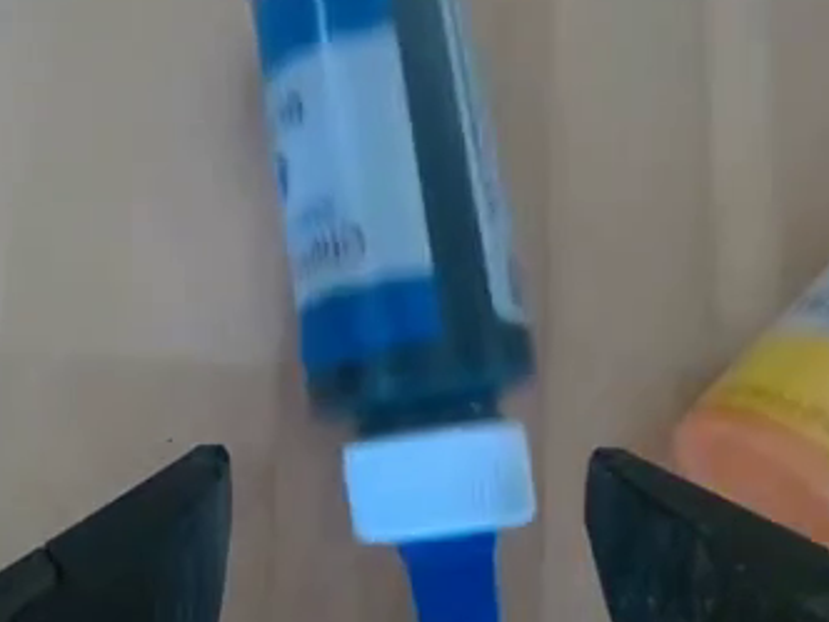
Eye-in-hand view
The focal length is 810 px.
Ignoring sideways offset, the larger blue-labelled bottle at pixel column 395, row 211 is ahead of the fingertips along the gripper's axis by 20 mm.
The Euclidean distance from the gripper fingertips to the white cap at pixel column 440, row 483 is 6 mm.
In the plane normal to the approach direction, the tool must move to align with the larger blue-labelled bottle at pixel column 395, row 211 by 1 mm to the left and 37 mm up.
